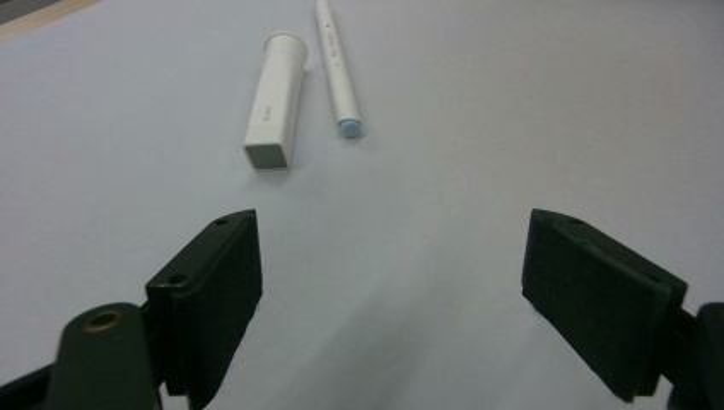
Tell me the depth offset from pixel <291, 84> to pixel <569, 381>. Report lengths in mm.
-78mm.
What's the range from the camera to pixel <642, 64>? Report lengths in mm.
225mm.
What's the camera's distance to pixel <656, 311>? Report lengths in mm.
62mm.
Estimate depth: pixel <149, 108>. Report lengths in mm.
227mm.
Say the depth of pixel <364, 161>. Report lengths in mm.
190mm.
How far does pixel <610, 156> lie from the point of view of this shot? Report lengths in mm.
183mm.
